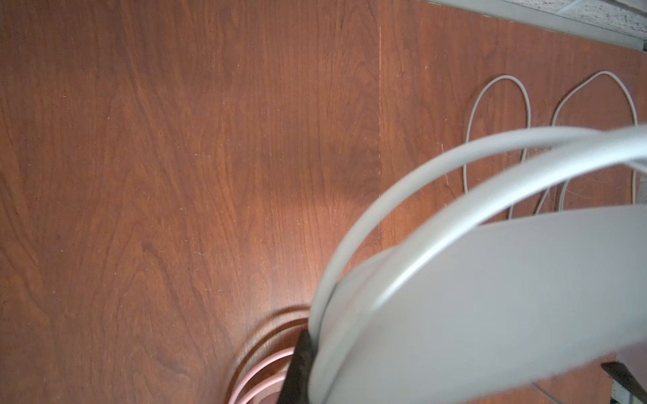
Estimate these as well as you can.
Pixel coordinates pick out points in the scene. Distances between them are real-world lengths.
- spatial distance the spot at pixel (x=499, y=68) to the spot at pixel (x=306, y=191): 32 centimeters.
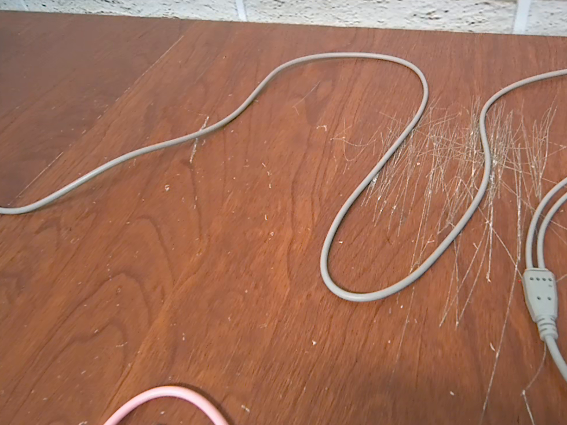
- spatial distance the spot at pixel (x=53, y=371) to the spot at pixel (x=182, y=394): 7 centimeters.
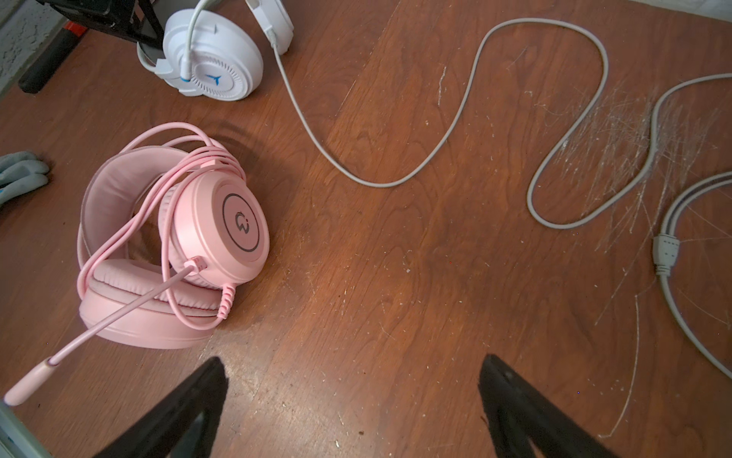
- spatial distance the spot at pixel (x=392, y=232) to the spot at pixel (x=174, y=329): 20 centimeters.
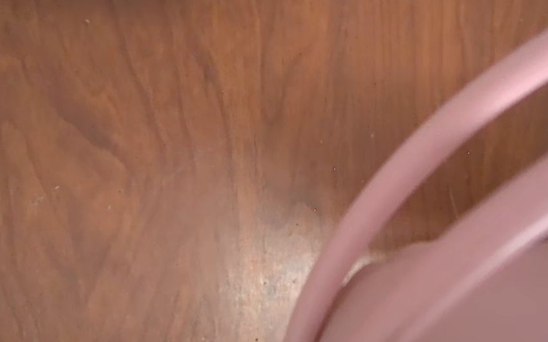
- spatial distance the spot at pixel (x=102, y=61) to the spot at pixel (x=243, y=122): 6 centimeters.
